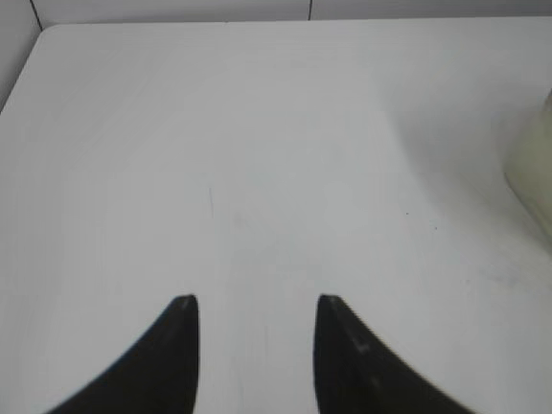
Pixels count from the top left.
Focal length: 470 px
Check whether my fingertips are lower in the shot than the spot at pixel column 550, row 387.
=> No.
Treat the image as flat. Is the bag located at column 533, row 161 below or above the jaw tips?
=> Above.
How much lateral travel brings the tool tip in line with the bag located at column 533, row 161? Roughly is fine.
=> Right 24 cm.
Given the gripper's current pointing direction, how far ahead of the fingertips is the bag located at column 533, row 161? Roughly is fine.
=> ~29 cm.
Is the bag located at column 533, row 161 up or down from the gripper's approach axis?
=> Down.
